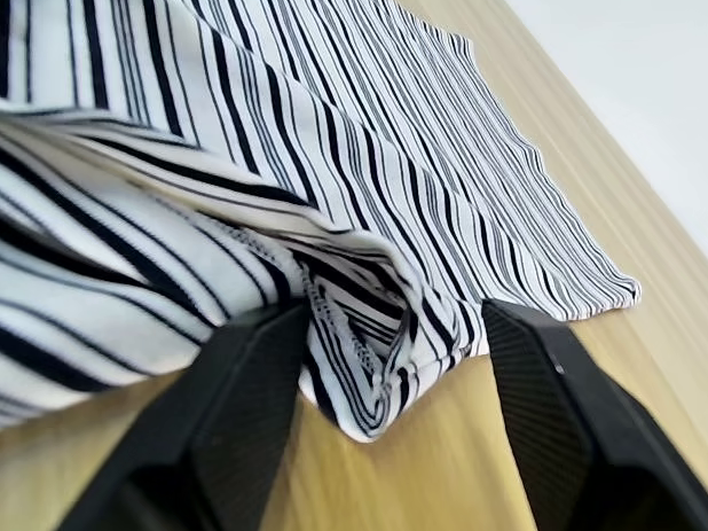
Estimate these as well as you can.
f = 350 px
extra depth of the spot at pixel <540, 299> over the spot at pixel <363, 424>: 93 millimetres
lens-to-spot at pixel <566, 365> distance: 61 millimetres
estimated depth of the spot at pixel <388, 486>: 98 millimetres
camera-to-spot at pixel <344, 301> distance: 105 millimetres
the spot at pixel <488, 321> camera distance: 88 millimetres
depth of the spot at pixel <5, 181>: 76 millimetres
